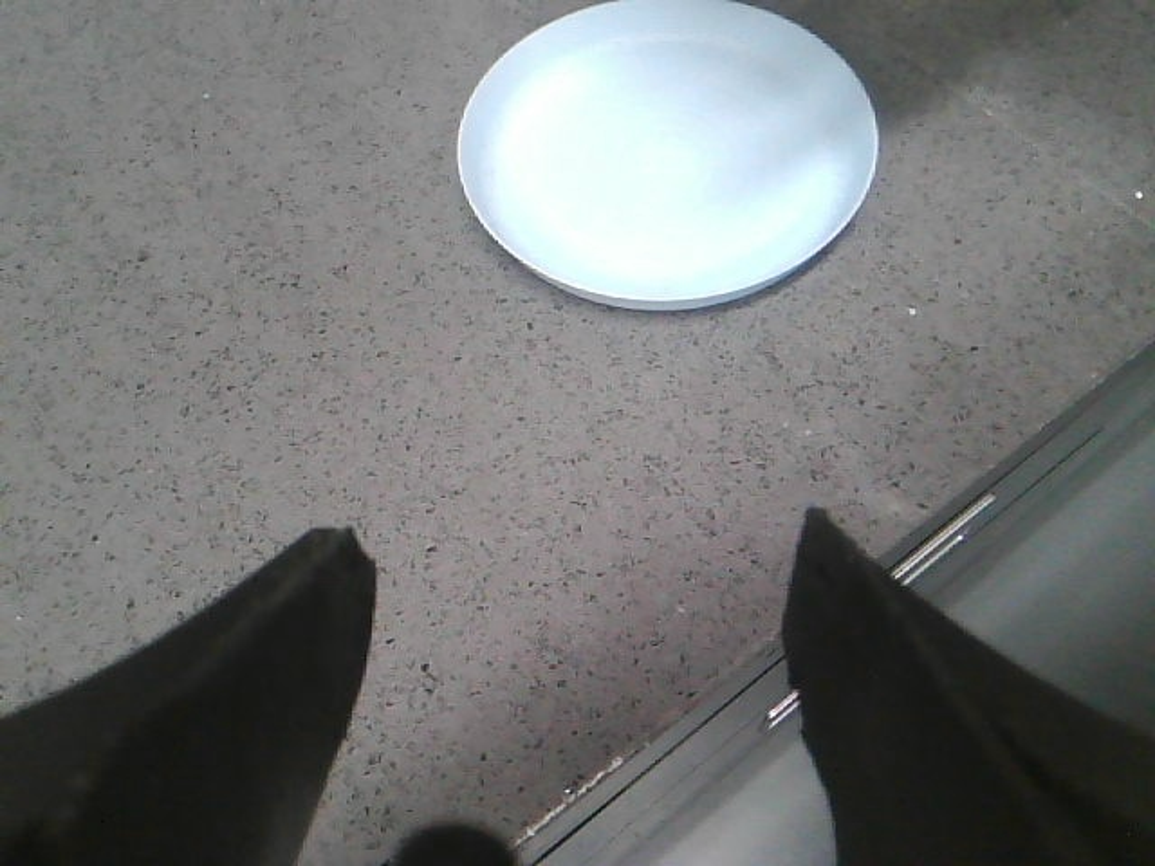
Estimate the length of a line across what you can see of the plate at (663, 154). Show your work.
Actual size ≈ 18.2 cm
Opposite edges: (459, 155), (876, 155)
Size in pixels = 876 - 459 = 417 px
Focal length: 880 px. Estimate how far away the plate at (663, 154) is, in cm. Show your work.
Depth = focal length · actual size / size in pixels = 880 · 18.2 / 417 = 38.4 cm
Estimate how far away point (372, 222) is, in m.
0.405
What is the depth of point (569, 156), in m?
0.411
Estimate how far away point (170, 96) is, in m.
0.458
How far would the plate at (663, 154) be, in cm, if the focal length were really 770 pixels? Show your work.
Depth = focal length · actual size / size in pixels = 770 · 18.2 / 417 = 33.6 cm
